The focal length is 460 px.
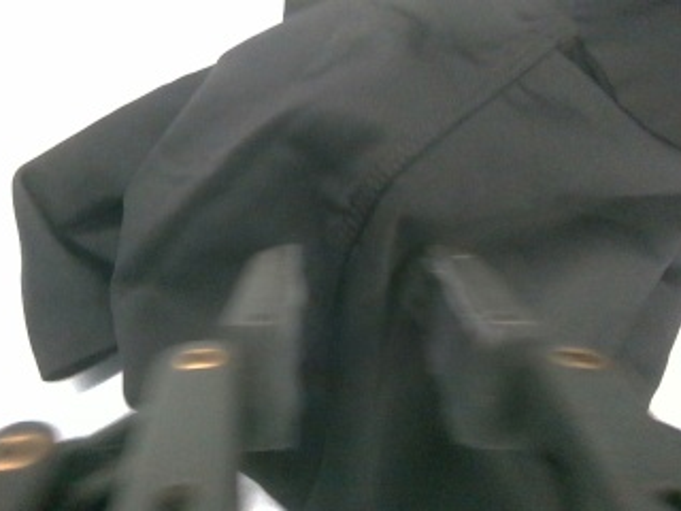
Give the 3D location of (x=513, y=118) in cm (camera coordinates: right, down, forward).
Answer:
(6.2, -4.9, 16.8)

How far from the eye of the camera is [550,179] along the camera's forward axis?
171mm

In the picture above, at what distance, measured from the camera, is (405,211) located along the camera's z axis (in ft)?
0.417

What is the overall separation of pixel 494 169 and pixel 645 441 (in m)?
0.114

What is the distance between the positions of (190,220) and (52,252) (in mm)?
35

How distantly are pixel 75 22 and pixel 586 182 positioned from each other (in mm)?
221

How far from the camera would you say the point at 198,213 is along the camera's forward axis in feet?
0.380

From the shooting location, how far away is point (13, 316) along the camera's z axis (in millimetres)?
110

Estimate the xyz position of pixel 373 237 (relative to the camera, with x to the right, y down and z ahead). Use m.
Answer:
(0.009, -0.005, 0.124)

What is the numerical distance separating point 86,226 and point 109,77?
0.097 meters

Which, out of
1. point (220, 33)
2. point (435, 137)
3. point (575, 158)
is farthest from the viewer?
point (220, 33)

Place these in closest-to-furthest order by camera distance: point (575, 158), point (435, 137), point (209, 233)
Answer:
point (209, 233)
point (435, 137)
point (575, 158)

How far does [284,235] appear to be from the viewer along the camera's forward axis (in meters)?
0.125

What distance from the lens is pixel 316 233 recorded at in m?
0.126

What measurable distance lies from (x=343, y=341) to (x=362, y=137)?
0.054 meters

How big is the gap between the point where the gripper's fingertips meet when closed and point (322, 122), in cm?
4.3

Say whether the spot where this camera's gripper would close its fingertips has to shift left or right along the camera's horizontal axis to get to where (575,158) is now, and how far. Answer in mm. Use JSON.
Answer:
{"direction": "right", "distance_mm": 86}

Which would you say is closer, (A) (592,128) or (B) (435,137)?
(B) (435,137)

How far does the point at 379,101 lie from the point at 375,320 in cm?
6.3

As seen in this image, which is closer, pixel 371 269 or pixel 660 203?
pixel 371 269

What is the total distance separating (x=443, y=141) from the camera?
144 mm

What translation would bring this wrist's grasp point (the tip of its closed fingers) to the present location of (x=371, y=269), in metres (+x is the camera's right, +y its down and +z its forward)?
(0.004, -0.004, 0.009)

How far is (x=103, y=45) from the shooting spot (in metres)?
0.190

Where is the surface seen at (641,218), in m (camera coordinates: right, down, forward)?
(0.125, -0.015, 0.197)

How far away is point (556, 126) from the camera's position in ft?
0.582
